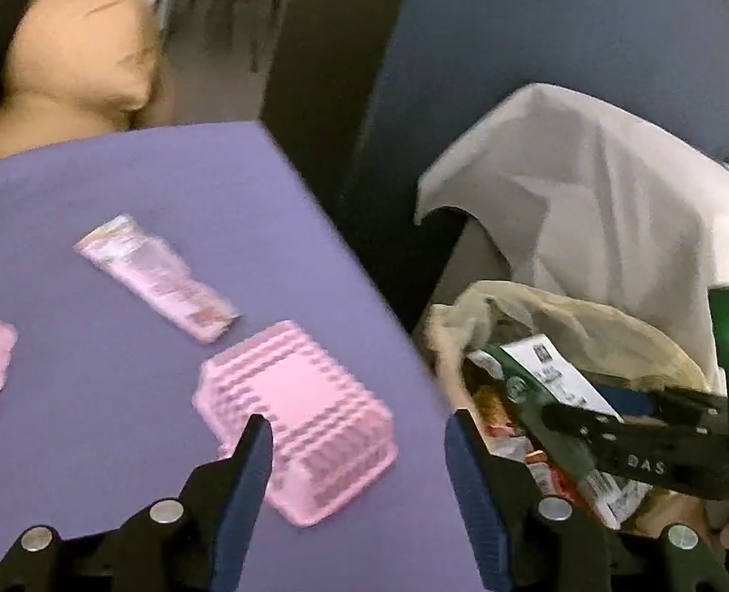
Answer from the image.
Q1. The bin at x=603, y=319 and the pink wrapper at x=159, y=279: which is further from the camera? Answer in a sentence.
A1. Of the bin at x=603, y=319 and the pink wrapper at x=159, y=279, the more remote from the camera is the bin.

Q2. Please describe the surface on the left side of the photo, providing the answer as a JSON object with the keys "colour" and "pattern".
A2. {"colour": "purple", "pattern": "plain"}

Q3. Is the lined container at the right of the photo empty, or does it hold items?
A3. It holds several items.

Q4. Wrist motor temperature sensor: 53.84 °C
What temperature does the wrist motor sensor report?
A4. 53.84 °C

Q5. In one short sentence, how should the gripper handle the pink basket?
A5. Grasp it gently by opposite sides so that its thin plastic lattice is not crushed.

